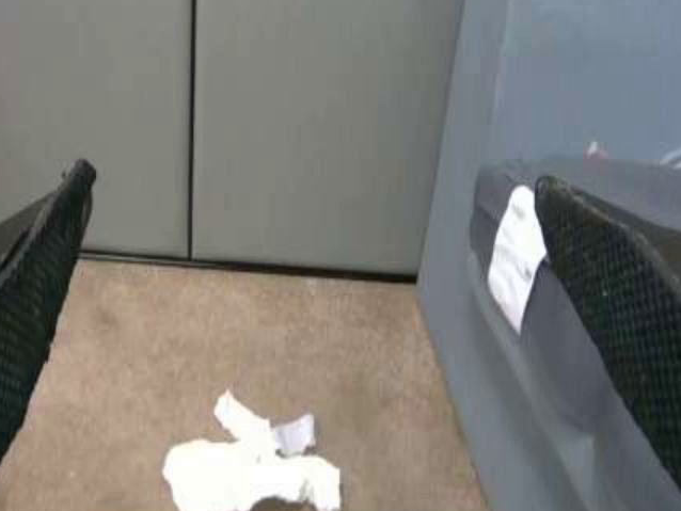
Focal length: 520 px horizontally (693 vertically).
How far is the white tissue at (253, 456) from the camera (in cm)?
61.2
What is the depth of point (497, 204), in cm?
53.7
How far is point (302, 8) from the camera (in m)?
0.783
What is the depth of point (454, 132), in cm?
77.1
